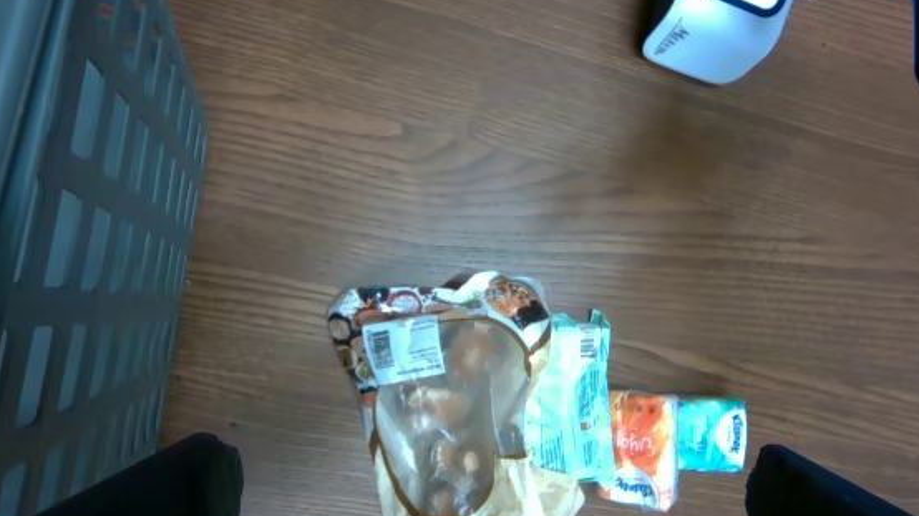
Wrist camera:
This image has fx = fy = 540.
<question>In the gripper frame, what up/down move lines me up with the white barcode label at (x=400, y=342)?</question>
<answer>Down: 11.4 centimeters.</answer>
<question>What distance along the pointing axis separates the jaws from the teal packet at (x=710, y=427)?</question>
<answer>24.0 centimeters.</answer>
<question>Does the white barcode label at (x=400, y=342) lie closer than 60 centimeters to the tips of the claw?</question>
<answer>Yes.</answer>
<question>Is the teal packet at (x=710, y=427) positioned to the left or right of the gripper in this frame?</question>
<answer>Right.</answer>
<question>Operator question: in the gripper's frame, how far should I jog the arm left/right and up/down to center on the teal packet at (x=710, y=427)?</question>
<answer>Right: 16.5 centimeters, down: 20.4 centimeters.</answer>
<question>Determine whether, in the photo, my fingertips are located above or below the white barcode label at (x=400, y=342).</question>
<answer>Below.</answer>
